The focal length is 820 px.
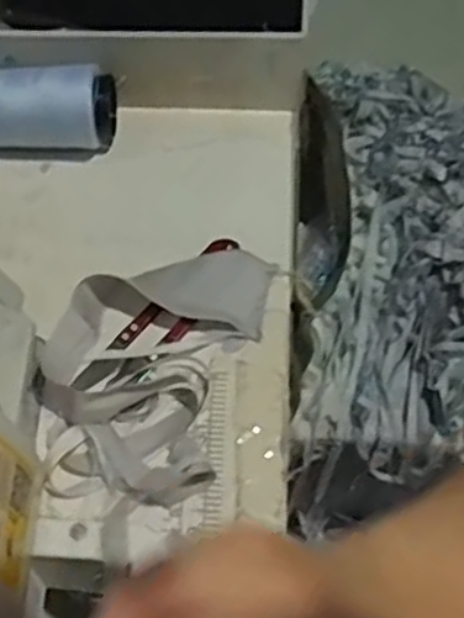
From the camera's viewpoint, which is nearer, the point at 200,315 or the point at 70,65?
the point at 200,315

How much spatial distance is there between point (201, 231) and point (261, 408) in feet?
0.34

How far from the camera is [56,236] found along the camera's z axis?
44.6 centimetres

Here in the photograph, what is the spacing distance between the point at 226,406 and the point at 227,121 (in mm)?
182

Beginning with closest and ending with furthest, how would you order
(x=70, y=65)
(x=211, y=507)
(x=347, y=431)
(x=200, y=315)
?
(x=211, y=507) < (x=200, y=315) < (x=70, y=65) < (x=347, y=431)

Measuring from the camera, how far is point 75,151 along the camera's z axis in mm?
468

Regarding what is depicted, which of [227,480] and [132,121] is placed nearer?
[227,480]

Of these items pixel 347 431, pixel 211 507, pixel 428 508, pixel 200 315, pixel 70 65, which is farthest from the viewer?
pixel 347 431

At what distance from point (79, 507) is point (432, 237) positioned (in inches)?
23.12

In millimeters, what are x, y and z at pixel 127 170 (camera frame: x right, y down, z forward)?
(-60, -79, 478)

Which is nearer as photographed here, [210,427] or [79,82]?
[210,427]

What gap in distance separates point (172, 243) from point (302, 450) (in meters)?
0.49

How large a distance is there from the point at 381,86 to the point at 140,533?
75.2 centimetres

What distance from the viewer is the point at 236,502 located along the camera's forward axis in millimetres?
363

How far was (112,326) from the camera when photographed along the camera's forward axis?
416 mm

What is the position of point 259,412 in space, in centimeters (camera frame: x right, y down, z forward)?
(1.3, 4.9, 38.8)

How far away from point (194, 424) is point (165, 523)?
0.05 m

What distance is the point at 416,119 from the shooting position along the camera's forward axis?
91.8 centimetres

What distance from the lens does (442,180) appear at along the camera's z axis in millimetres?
887

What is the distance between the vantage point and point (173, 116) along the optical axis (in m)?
0.49

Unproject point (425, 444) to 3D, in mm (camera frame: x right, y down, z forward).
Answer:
(201, 143, 874)

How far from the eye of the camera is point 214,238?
435 millimetres

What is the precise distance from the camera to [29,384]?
380 millimetres
